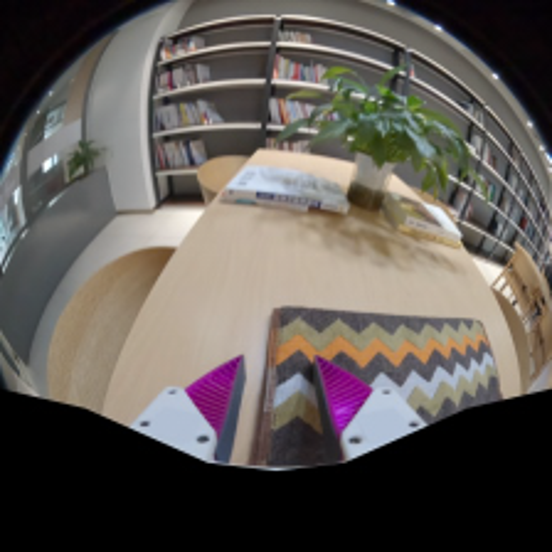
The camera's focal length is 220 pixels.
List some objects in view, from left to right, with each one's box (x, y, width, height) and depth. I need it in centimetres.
- book: [190, 140, 17, 25], 168.8 cm
- wooden chair: [197, 155, 52, 50], 70.2 cm
- book: [197, 99, 27, 24], 141.1 cm
- book: [222, 165, 128, 49], 45.6 cm
- zigzag patterned notebook: [251, 308, 252, 158], 17.9 cm
- book: [382, 192, 79, 52], 41.1 cm

